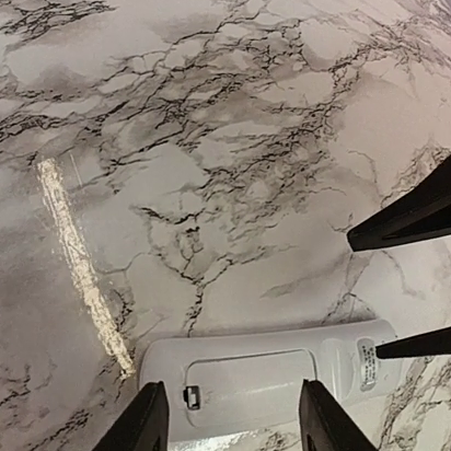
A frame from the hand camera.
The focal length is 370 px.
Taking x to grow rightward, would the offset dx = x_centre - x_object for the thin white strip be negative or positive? positive
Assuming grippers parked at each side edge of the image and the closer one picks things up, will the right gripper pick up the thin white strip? no
